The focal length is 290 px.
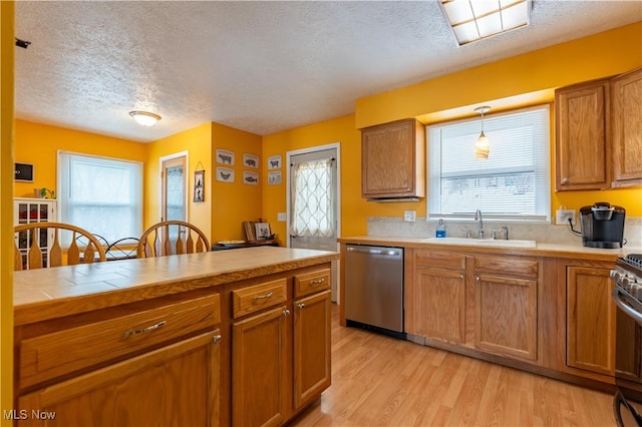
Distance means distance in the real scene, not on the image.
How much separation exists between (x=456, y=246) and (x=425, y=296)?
0.52 metres

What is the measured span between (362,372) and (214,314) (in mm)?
1433

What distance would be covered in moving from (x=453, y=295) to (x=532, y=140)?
1540mm

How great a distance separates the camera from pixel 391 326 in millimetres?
2711

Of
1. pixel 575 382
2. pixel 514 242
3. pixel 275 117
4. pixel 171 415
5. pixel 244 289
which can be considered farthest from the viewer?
pixel 275 117

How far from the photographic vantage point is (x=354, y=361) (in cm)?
231

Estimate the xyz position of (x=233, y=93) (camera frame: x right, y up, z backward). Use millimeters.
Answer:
(-933, 1274, -3125)

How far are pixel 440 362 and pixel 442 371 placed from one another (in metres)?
0.14

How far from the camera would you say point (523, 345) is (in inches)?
83.2

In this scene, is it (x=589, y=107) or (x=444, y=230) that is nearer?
(x=589, y=107)

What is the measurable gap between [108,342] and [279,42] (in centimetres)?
215

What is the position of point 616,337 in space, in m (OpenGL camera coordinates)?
(1.63, -0.68, -1.62)

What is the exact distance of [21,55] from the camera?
2352 mm

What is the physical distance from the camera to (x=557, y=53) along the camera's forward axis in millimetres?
2230

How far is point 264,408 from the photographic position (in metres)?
1.35

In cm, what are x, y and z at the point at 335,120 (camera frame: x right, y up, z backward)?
(20, 125, -395)

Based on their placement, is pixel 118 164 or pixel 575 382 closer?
pixel 575 382

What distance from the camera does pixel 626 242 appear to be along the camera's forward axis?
7.09 feet

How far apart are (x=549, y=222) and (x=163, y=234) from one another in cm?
492

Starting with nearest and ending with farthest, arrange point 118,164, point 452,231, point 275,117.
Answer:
point 452,231, point 275,117, point 118,164

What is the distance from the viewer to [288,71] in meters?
2.66

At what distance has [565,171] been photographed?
223 centimetres

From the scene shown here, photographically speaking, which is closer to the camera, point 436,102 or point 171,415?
point 171,415
